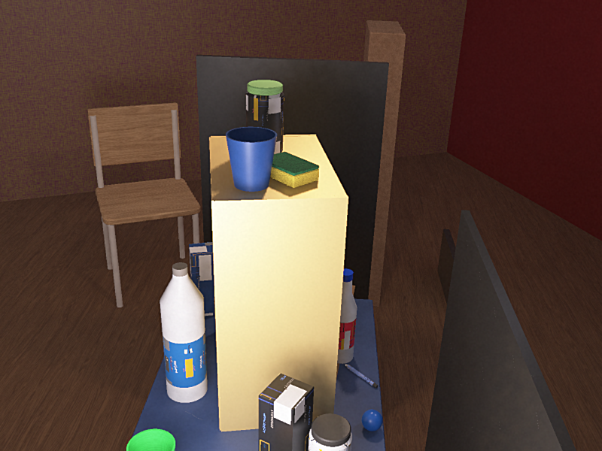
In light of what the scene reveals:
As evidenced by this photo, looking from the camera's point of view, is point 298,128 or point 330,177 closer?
point 330,177

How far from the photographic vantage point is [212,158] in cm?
125.9

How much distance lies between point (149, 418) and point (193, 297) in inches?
10.91

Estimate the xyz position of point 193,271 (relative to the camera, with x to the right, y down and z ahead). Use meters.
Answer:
(-0.269, 0.116, 1.601)

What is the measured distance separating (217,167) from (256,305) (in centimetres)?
27.1

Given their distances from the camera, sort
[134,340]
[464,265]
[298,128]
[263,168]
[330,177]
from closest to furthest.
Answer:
[263,168] < [330,177] < [464,265] < [298,128] < [134,340]

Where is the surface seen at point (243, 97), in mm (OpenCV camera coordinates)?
(-161, -360, 1791)

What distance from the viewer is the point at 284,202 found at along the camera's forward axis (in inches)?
42.97

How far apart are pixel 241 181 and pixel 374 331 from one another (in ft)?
2.253

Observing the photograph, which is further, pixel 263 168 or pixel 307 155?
pixel 307 155

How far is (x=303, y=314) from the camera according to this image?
1198 mm

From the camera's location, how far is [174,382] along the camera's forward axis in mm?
1349

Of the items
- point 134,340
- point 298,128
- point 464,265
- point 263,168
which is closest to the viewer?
point 263,168

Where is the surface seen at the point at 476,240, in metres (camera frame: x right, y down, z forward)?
(0.409, 0.036, 1.486)

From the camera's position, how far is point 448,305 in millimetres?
1753

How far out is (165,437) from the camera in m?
1.146

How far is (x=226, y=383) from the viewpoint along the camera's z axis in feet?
4.079

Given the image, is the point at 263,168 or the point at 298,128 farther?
the point at 298,128

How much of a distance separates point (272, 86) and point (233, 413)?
0.651 m

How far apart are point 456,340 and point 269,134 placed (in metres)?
0.809

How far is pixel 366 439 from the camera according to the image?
128.8cm

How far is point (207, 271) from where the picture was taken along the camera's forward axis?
63.36 inches

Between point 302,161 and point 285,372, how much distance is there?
41.4 cm
